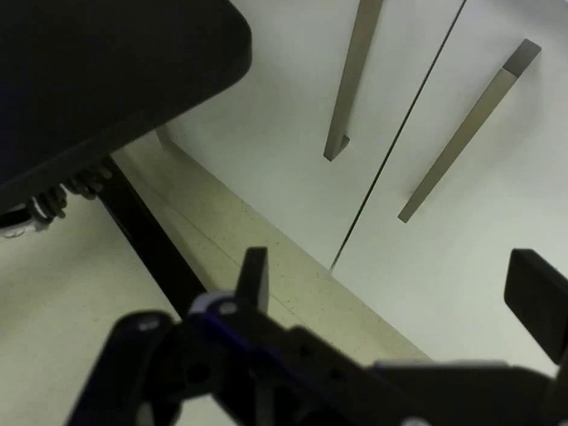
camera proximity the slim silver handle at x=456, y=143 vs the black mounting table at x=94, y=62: the black mounting table
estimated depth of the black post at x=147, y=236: 1088 mm
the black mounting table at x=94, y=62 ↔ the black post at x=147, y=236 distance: 907 mm
